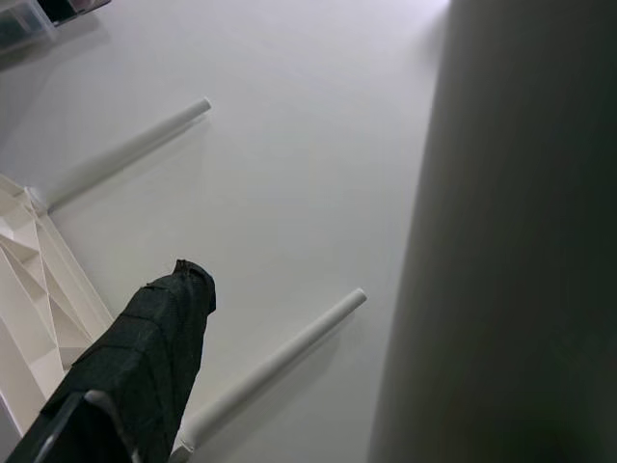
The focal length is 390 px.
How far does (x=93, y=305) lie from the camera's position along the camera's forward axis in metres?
0.65

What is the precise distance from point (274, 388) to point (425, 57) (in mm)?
823

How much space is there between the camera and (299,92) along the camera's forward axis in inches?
34.58

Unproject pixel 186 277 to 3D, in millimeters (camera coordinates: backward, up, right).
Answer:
(-88, -11, -29)

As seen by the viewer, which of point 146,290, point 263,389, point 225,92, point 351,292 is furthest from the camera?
point 225,92

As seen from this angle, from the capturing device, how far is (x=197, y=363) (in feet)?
0.30

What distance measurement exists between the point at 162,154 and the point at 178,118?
8.2cm

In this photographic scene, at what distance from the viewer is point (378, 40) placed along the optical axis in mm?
950

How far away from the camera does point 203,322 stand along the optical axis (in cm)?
9.7

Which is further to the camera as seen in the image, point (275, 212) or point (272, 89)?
point (272, 89)

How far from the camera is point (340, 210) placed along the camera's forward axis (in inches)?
32.06

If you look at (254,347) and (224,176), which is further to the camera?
(224,176)

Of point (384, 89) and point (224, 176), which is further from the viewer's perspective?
point (384, 89)

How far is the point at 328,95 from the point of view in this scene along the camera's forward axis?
2.904ft

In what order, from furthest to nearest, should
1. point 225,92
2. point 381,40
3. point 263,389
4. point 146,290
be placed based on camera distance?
point 381,40 → point 225,92 → point 263,389 → point 146,290

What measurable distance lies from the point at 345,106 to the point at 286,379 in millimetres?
588

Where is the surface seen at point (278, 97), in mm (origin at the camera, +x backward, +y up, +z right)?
(-867, 290, -81)

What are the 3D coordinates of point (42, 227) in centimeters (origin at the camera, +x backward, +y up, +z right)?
(-65.8, 0.3, -46.1)

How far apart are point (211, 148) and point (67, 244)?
0.33m

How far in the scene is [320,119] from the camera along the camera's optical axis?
0.87 m

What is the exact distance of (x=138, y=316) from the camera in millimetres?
74

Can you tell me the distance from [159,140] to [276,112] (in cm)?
25.1
